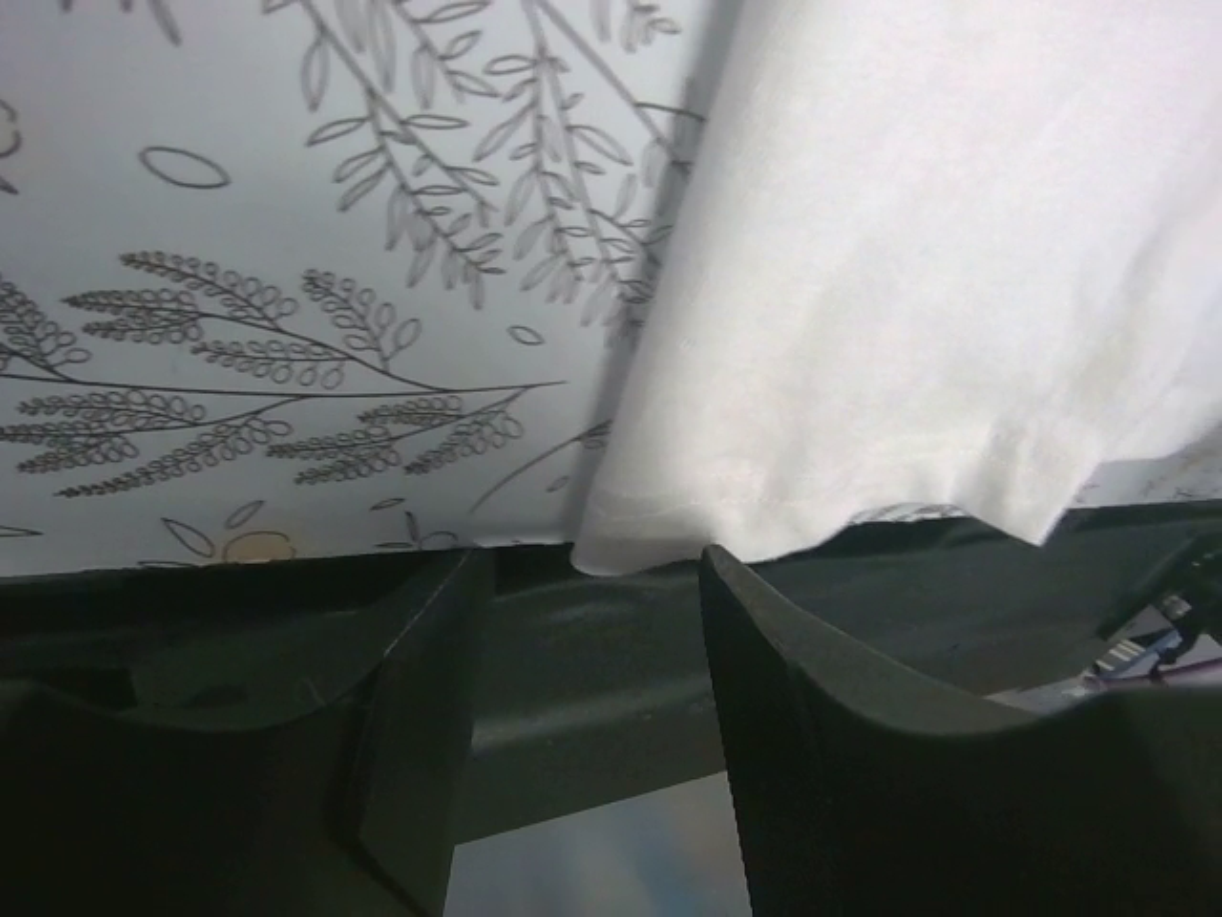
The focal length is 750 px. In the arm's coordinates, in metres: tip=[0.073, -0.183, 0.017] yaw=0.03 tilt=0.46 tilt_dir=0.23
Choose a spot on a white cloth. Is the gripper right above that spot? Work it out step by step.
White cloth: pixel (940, 291)
Going straight down, the gripper lands at: (589, 555)
Gap right in the picture ≈ 0.064 m
Gap up in the picture ≈ 0.048 m
Picture right, in the arm's axes = (cos(yaw), sin(yaw)) = (cos(0.03), sin(0.03)) = (1.000, 0.030)
Picture up, in the arm's axes = (-sin(yaw), cos(yaw)) = (-0.030, 1.000)
Move = gap right · picture right + gap up · picture up = 0.064 · (1.000, 0.030) + 0.048 · (-0.030, 1.000) = (0.063, 0.050) m
Target = tip + move = (0.073, -0.183) + (0.063, 0.050) = (0.136, -0.133) m
Length of the move = √(0.063² + 0.050²) = 0.080 m
Lined up (within 0.02 m)? 0.080 ≥ 0.02, so no
